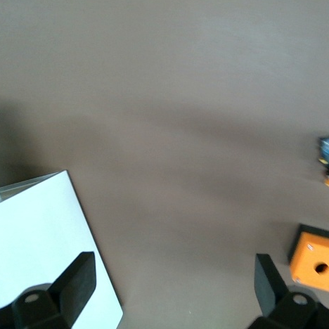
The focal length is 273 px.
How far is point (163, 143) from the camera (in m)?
0.48
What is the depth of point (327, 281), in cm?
44.3
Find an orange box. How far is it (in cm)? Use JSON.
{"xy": [320, 260], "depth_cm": 43.5}
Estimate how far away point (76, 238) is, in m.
0.52
